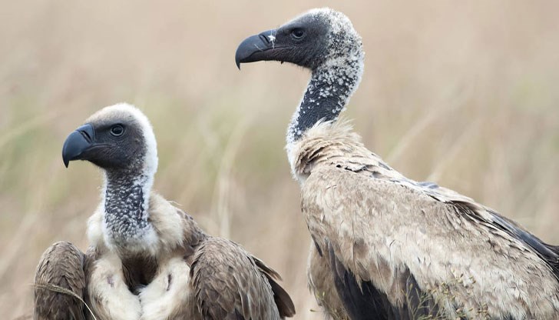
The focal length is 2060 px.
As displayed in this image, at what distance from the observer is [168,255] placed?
1118 centimetres

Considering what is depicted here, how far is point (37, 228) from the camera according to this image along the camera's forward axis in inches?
595

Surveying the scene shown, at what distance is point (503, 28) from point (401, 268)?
48.8ft

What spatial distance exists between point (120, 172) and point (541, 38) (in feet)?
48.3

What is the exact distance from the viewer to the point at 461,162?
63.3 ft

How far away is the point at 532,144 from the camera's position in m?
21.5

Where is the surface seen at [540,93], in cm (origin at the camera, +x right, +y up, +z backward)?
(298, 76, -2352)

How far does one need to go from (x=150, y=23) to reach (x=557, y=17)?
17.8 feet

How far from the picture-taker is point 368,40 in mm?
23375

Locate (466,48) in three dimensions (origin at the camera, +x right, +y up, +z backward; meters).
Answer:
(2.19, 1.31, -24.05)

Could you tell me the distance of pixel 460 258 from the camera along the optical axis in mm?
9937

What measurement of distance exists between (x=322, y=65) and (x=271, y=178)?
8.51m

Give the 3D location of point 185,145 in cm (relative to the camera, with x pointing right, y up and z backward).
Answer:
(-82, 13, -1795)

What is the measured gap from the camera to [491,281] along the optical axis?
9.84 metres

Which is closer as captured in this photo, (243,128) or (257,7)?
(243,128)

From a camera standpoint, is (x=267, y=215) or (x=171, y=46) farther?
(x=171, y=46)

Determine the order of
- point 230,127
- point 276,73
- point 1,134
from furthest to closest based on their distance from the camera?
1. point 276,73
2. point 230,127
3. point 1,134

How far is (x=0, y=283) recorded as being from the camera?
46.5ft

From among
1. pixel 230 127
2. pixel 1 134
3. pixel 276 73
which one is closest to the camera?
pixel 1 134

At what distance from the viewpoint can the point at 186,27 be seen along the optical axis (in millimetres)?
24219

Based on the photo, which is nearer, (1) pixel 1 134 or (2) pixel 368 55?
(1) pixel 1 134

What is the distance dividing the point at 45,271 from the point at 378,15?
1344cm

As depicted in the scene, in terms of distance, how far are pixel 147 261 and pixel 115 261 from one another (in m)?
0.17
